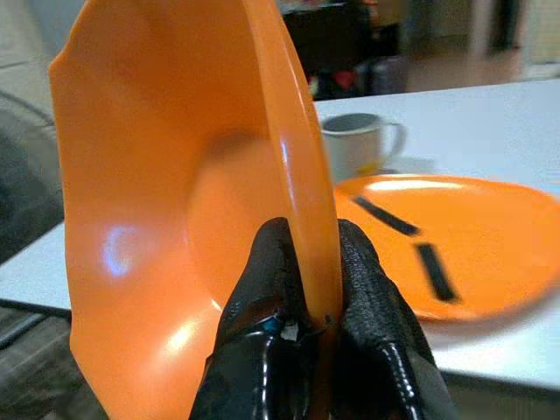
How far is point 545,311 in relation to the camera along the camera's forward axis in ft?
0.864

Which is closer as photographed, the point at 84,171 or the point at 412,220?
the point at 84,171

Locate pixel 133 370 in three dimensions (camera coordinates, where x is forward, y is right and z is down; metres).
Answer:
(0.165, -0.069, 0.077)

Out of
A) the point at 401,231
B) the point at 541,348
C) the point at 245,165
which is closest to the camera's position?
the point at 245,165

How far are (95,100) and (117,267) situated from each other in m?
0.084

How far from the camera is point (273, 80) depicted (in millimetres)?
63

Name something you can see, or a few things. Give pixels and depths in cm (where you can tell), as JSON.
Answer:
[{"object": "orange plate", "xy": [455, 241]}, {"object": "grey mug", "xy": [355, 144], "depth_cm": 43.3}]

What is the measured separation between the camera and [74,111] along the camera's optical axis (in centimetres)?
16.7

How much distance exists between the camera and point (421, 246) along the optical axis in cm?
34.1

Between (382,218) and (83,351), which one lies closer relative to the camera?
(83,351)

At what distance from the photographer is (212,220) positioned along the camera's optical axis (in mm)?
172

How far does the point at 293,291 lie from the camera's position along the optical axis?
6.1 cm

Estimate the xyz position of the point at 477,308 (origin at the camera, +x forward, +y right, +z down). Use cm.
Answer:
(27.2, 15.2, 7.9)

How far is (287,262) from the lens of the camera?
0.215 ft

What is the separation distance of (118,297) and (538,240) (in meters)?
0.341

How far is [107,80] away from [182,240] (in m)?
0.084

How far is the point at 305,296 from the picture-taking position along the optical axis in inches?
2.44

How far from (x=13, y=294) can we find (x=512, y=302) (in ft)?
1.762
